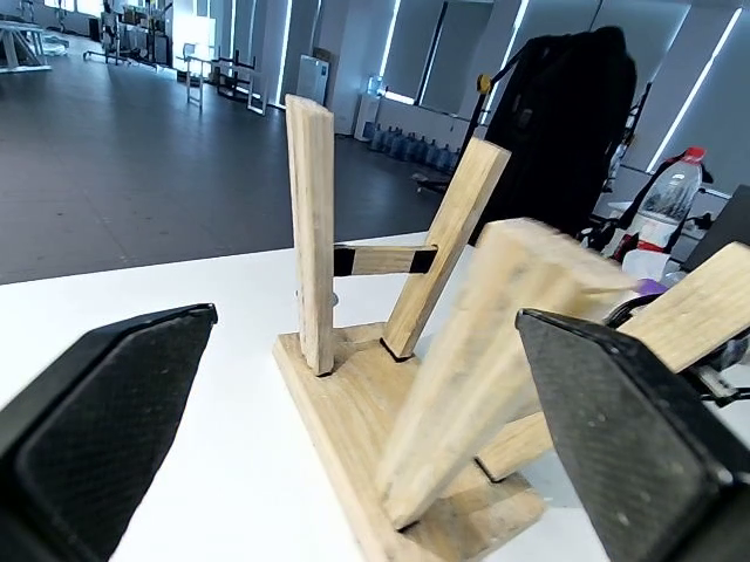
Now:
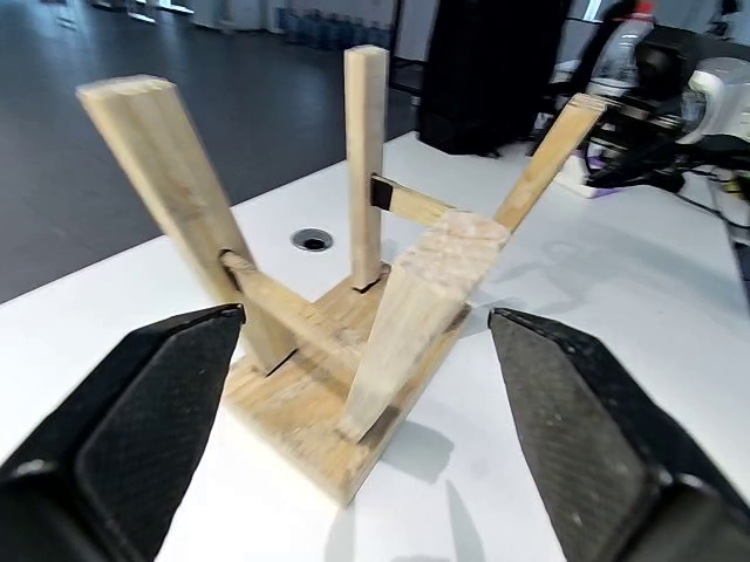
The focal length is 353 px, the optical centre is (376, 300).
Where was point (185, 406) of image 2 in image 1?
on the gripper
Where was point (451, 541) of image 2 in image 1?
out of view
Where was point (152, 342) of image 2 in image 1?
on the gripper
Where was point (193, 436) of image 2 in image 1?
on the gripper
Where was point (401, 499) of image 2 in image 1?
out of view
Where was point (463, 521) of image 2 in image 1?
out of view
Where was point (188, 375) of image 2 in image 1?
on the gripper
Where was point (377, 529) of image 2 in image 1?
out of view
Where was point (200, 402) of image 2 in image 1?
on the gripper
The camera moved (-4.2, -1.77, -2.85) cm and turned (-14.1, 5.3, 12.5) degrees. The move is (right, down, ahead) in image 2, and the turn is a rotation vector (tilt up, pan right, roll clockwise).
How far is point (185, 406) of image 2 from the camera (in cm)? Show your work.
In image 1: it moves with the camera, so can't triangulate
Estimated depth ≈ 7.3 cm
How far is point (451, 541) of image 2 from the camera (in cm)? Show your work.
In image 1: out of view, so can't triangulate
Estimated depth ≈ 23.9 cm
